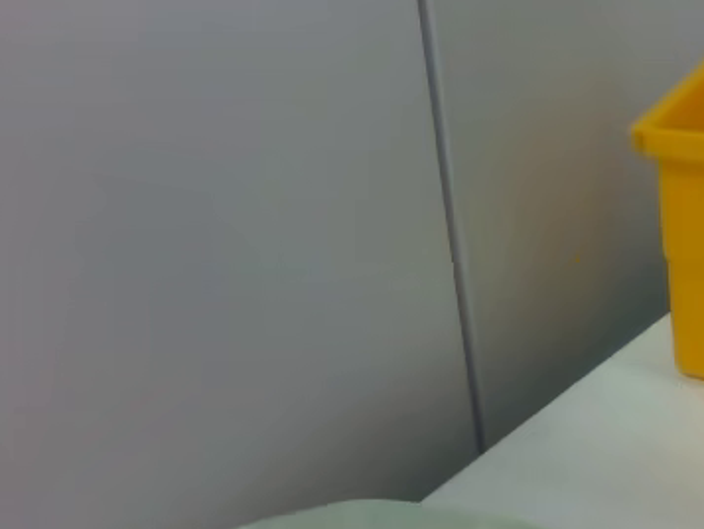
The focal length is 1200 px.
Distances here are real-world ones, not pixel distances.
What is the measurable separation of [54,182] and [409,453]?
21.1 cm

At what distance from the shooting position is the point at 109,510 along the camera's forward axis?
0.39 metres

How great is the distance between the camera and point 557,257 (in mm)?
553

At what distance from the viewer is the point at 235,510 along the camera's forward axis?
43.3 centimetres

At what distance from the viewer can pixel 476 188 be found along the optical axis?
49.4 cm

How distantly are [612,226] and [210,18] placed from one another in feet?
0.92

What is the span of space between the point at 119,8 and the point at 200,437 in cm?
14.7

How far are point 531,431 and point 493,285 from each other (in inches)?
2.73

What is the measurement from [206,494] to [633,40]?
305 mm

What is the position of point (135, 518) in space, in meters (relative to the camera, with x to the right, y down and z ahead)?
(-0.070, 0.082, 0.401)

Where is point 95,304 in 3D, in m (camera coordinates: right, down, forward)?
(-0.077, 0.012, 0.370)

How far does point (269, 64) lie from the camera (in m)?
0.40

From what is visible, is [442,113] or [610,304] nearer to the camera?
[442,113]

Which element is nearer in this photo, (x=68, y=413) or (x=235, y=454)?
(x=68, y=413)

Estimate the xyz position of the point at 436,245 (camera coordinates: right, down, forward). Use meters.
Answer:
(0.034, -0.008, 0.484)

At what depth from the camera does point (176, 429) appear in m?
0.40

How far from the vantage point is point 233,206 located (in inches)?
15.73

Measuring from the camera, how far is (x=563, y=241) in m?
0.55

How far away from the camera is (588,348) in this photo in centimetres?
58.8

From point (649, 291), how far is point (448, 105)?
0.21 m

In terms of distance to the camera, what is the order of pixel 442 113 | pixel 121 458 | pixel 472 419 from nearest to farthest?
pixel 121 458 < pixel 442 113 < pixel 472 419

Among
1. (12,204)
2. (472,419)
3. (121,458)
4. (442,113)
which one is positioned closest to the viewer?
(12,204)

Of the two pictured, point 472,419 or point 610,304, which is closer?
point 472,419
